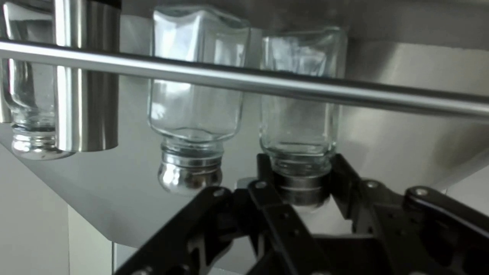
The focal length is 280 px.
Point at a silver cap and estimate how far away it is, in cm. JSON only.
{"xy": [33, 142], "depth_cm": 17.8}
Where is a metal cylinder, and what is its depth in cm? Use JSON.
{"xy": [87, 19], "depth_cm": 14.3}
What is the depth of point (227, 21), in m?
0.126
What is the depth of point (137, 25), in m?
0.214
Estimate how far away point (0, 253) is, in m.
0.569
